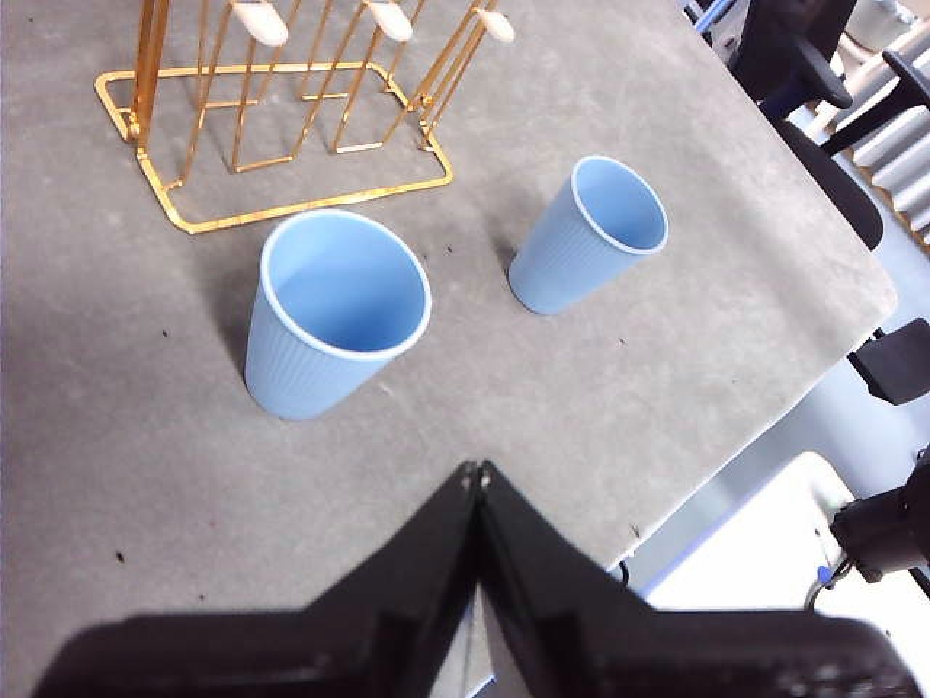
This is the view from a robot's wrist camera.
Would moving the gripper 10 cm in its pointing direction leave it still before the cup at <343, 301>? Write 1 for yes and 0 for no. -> 1
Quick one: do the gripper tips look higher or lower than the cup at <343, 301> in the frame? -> lower
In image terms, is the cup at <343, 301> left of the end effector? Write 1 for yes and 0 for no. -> 1
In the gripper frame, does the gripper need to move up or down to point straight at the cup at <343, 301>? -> down
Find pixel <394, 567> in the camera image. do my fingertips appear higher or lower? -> higher
